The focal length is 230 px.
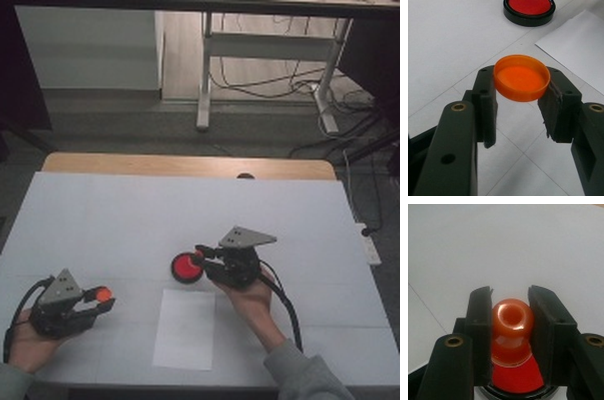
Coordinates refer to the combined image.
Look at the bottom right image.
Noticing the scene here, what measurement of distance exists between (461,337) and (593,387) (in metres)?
0.040

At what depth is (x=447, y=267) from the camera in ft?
0.878

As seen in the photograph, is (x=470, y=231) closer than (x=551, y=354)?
No

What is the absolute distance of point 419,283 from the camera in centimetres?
25.2

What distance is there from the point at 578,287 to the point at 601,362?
0.588ft

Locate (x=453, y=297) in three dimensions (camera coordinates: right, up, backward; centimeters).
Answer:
(-5.4, 0.4, -23.2)

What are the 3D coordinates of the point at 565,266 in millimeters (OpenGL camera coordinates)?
(66, 40, -258)

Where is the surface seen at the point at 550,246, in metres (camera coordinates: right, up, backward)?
(0.054, 0.070, -0.286)

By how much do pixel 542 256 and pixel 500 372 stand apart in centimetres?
15.9

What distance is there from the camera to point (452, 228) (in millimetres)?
332

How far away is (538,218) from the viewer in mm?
337

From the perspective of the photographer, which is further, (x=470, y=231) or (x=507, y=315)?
(x=470, y=231)

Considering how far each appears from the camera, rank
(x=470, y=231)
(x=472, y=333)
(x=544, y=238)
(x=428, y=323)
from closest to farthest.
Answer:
(x=472, y=333)
(x=428, y=323)
(x=544, y=238)
(x=470, y=231)

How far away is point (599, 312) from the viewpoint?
210mm

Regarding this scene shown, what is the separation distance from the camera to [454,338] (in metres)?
0.072

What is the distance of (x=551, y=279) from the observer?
244 mm

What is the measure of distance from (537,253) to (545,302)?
0.642 feet

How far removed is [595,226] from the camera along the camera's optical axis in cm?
31.2

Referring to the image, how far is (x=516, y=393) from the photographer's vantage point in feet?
0.495

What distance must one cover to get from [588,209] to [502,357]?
323mm

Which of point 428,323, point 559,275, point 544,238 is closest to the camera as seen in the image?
point 428,323

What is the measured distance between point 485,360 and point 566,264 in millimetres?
207

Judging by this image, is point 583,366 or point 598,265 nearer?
point 583,366
